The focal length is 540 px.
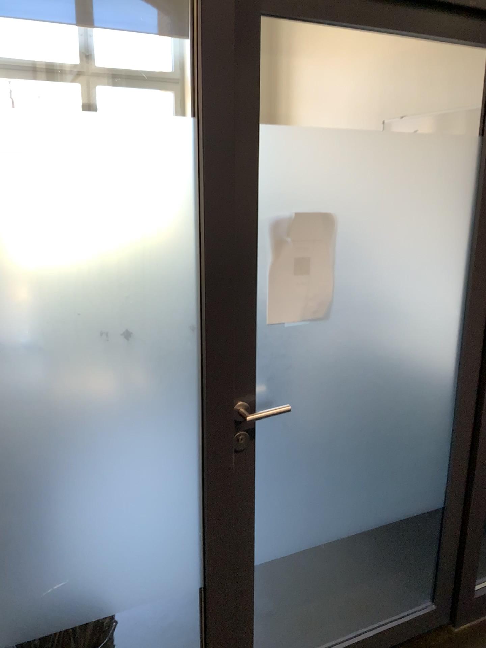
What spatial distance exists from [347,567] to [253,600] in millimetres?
458

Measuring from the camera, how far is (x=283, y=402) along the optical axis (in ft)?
4.96

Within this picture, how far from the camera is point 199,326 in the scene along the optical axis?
132 centimetres

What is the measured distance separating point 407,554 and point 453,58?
2.73 meters

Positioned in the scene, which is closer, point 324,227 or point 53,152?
point 53,152

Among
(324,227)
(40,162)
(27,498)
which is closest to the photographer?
(40,162)

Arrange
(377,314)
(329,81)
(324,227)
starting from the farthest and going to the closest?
(329,81), (377,314), (324,227)

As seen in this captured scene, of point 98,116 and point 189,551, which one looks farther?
point 189,551

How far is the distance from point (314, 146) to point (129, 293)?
61 cm

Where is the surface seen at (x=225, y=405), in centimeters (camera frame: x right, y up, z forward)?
(-4, -23, 141)

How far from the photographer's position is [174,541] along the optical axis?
4.76 feet

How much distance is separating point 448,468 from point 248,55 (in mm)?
1461

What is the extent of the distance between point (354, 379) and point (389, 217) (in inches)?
18.9

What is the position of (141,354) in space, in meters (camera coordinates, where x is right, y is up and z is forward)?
(-0.24, -0.09, 1.30)

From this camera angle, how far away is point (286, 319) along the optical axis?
1470 millimetres

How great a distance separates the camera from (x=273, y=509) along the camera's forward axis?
1596mm

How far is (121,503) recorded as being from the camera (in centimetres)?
136

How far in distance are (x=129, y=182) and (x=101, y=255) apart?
0.17 m

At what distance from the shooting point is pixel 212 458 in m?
1.42

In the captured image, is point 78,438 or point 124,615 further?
point 124,615

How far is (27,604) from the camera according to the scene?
1.31 metres

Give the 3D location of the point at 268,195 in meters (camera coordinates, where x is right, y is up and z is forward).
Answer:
(0.07, 0.31, 1.37)

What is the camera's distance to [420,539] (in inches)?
100
